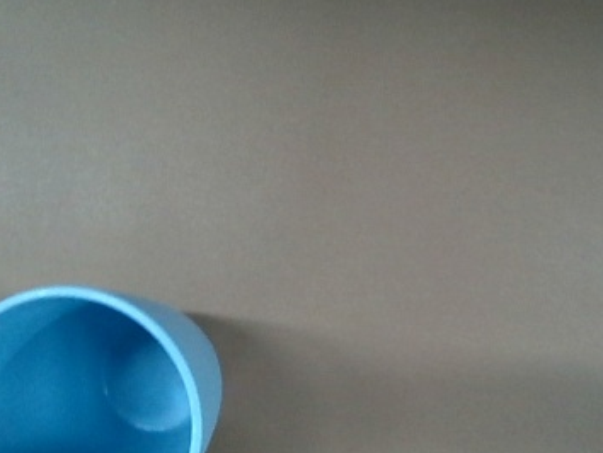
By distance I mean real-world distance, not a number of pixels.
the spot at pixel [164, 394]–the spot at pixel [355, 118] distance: 14.8 centimetres
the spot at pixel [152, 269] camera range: 29.3 centimetres
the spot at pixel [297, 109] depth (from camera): 29.6 centimetres
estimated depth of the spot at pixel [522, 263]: 28.8 centimetres
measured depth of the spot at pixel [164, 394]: 28.8 centimetres
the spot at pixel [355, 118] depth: 29.5 centimetres
